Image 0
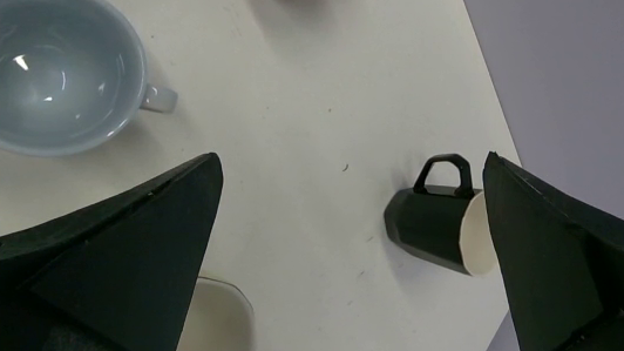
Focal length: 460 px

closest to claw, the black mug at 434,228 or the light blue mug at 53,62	The light blue mug
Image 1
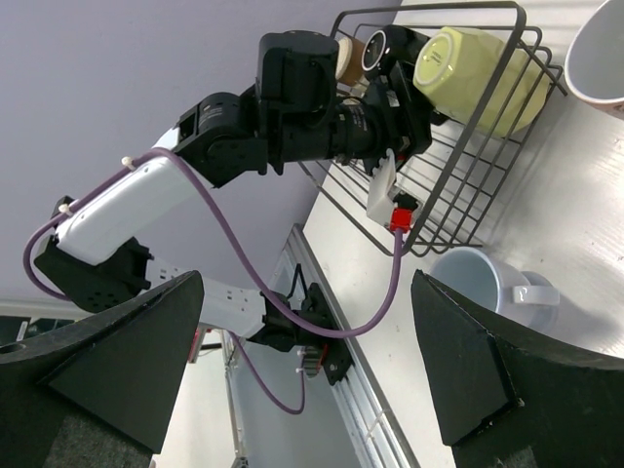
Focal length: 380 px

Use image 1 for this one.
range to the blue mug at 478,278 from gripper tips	26.6 centimeters
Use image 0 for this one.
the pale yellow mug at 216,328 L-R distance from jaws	Left by 8.6 centimeters
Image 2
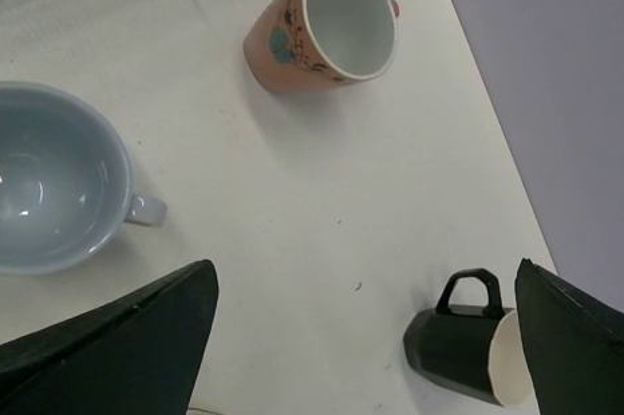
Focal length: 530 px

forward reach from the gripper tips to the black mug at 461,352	11.1 centimeters
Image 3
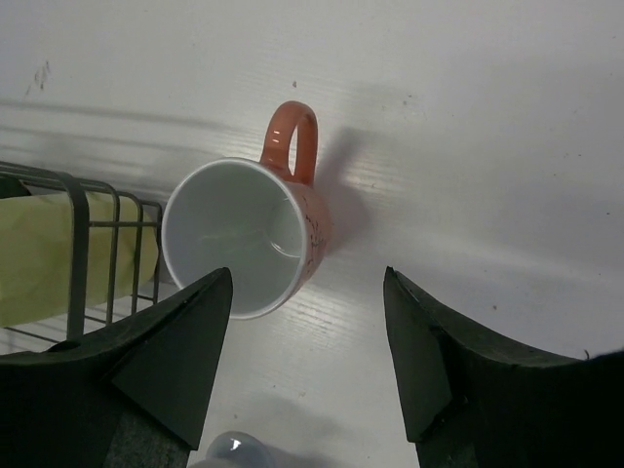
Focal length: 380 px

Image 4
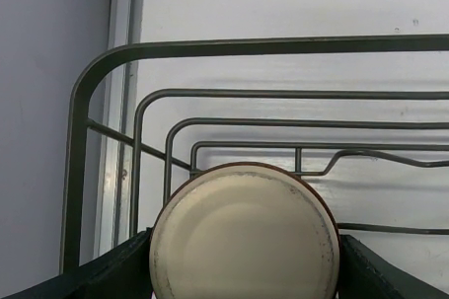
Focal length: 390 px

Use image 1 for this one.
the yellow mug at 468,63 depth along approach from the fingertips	24.3 centimeters
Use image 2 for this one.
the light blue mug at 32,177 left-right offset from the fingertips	Left by 18.9 centimeters
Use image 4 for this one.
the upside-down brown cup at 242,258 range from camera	11.8 centimeters
